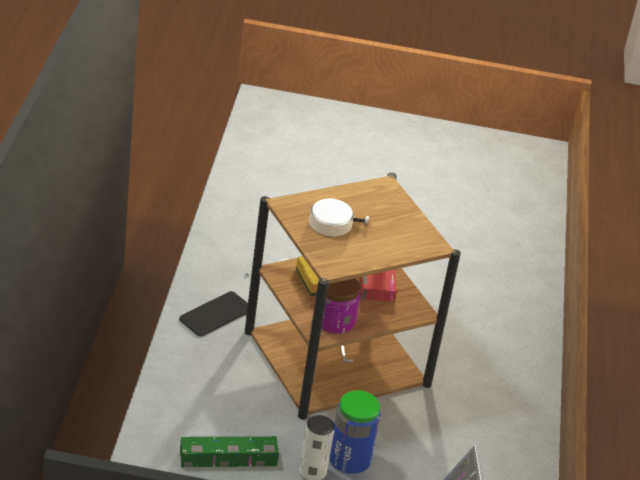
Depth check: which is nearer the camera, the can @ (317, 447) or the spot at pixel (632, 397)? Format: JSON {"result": "can @ (317, 447)"}
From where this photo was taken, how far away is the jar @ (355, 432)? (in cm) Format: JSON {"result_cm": 301}
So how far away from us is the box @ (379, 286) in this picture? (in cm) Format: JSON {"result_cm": 322}
